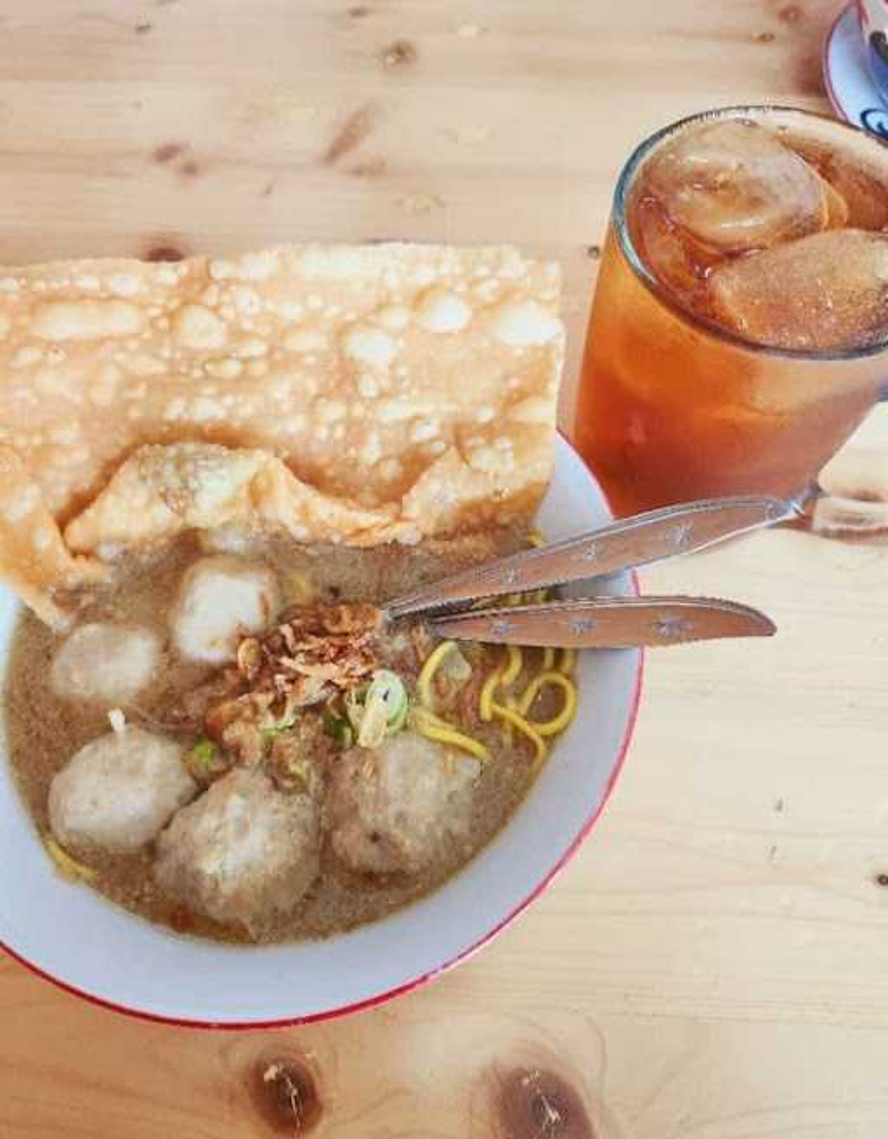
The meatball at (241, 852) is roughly 4 centimetres across.
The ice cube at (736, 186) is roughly 3 centimetres across.
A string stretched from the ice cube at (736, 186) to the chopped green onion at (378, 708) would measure 16 centimetres.
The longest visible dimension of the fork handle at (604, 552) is 11 centimetres.
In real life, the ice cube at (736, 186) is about 5 centimetres long.
